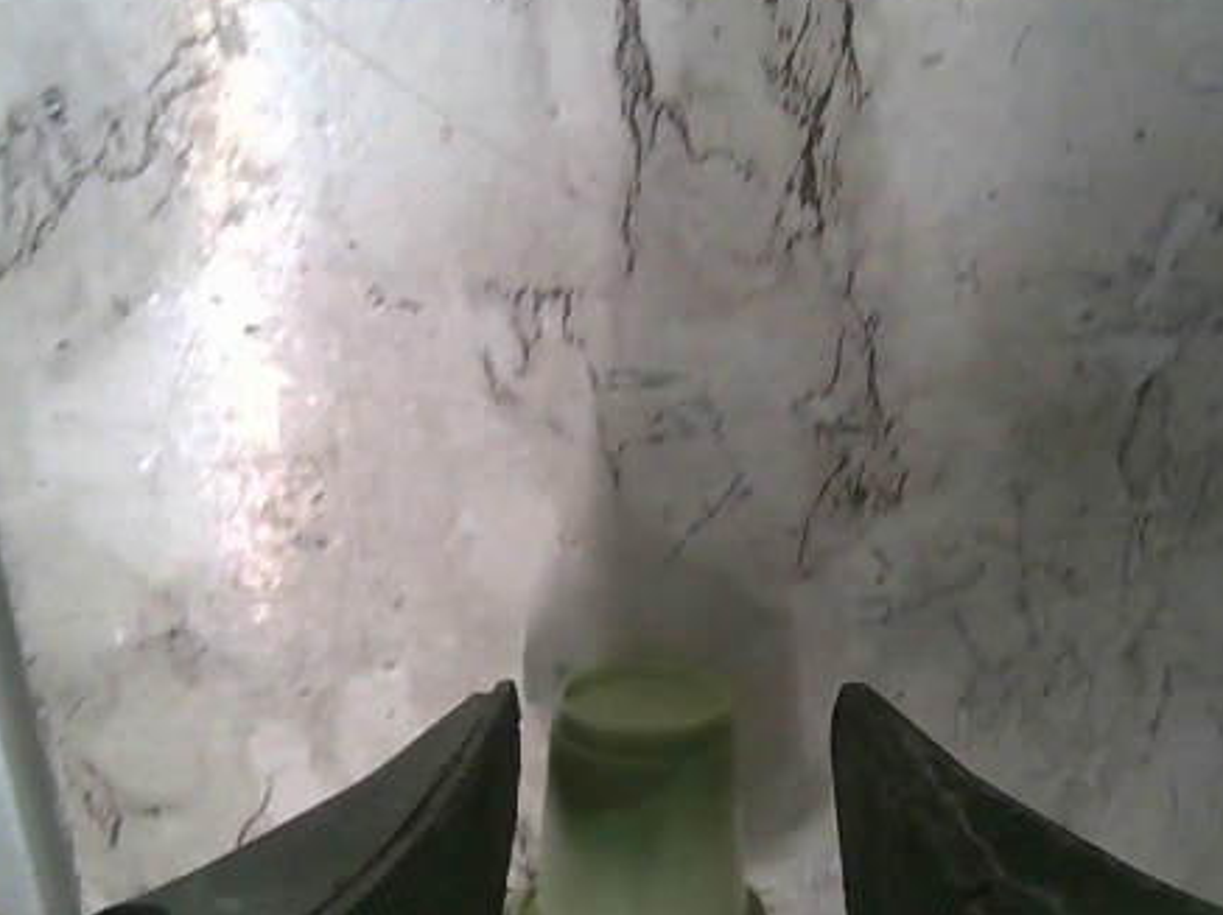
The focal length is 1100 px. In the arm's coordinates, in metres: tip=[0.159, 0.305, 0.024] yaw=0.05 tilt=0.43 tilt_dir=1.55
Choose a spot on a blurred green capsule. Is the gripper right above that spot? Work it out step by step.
Blurred green capsule: pixel (636, 840)
Spot straight below the gripper: (649, 723)
Gap right in the image ≈ -0.001 m
Gap up in the image ≈ -0.010 m
Image right, in the arm's axes = (cos(yaw), sin(yaw)) = (cos(0.05), sin(0.05)) = (0.999, 0.050)
Image up, in the arm's axes = (-sin(yaw), cos(yaw)) = (-0.050, 0.999)
Move = gap right × image right + gap up × image up = -0.001 × (0.999, 0.050) + (-0.010) × (-0.050, 0.999) = (0.000, -0.010) m
Goal = tip + move = (0.159, 0.305) + (0.000, -0.010) = (0.159, 0.295) m
Length of the move = √(0.000² + (-0.010)²) = 0.010 m
Lined up (within 0.02 m)? 0.010 < 0.02, so yes
